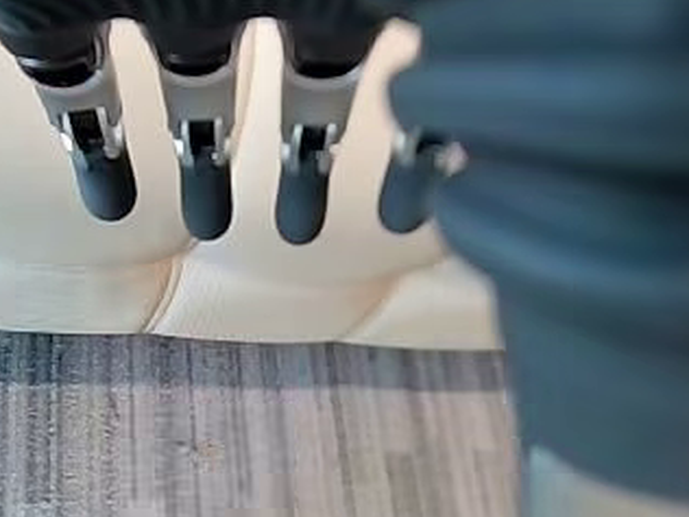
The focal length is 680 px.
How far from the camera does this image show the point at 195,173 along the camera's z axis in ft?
0.61

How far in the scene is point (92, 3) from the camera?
0.09 m

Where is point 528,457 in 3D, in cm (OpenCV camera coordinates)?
(1.9, 2.1, 7.2)

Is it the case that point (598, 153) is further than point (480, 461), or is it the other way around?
point (480, 461)

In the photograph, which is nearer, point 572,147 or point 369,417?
point 572,147

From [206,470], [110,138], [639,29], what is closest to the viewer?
[639,29]

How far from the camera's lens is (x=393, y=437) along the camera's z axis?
0.76m

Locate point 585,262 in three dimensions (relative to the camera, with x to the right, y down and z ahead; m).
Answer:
(0.019, 0.001, 0.056)

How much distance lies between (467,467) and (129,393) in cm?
39.4

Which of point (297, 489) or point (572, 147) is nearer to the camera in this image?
point (572, 147)

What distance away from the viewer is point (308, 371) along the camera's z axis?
75.2cm

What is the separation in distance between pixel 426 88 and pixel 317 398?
700 mm

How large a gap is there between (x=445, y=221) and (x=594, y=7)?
0.078ft

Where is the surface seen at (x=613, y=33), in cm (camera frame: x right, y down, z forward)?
(1.8, -1.5, 5.0)

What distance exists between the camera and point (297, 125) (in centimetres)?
16.6

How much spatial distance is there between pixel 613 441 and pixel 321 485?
680 mm

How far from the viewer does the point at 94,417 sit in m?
0.65

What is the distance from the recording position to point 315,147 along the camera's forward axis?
17.1 cm

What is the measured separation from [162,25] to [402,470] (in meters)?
0.71

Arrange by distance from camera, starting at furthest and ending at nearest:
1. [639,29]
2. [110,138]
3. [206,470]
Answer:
[206,470]
[110,138]
[639,29]

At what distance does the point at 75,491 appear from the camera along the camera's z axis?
610 mm

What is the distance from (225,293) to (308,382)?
241mm

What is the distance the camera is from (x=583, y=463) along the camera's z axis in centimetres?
6.4
